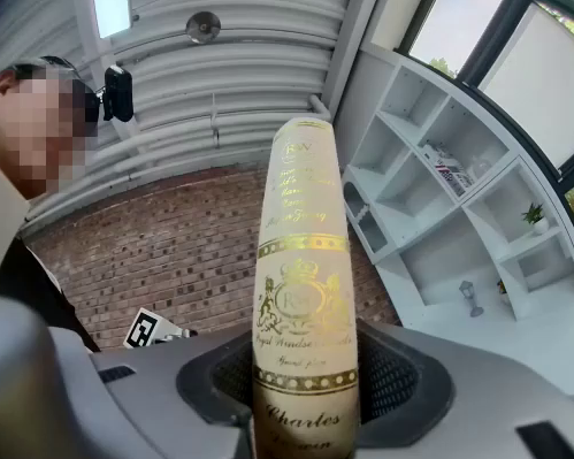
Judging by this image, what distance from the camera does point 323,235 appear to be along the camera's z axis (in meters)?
0.084

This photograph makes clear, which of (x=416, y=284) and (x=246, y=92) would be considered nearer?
(x=416, y=284)

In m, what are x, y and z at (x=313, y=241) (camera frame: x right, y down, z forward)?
(0.012, 0.005, 0.082)

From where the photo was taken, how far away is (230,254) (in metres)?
1.173

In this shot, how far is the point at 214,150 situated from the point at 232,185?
360 millimetres

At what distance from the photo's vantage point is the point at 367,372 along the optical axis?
7.2 centimetres

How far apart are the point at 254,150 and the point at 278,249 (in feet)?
5.329

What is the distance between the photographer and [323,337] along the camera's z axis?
6.8cm

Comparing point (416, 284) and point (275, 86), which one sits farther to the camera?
point (275, 86)

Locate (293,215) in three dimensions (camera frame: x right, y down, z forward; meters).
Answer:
(0.003, -0.007, 0.089)

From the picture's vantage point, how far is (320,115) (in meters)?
1.351

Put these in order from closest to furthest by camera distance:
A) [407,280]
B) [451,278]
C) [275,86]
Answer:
1. [451,278]
2. [407,280]
3. [275,86]

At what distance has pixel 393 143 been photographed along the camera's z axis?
952mm

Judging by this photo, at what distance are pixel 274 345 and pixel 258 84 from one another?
6.089ft

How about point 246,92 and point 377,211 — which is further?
point 246,92

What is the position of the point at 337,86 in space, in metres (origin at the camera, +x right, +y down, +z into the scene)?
(0.415, -1.304, 1.292)

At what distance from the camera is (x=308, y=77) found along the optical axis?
4.481 feet

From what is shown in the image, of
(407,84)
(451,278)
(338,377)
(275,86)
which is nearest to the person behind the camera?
(338,377)

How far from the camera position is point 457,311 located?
25.88 inches

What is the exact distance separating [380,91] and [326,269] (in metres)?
1.556

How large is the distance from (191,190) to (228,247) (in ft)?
2.126

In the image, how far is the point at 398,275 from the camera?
3.399 ft

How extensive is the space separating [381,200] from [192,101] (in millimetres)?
1726
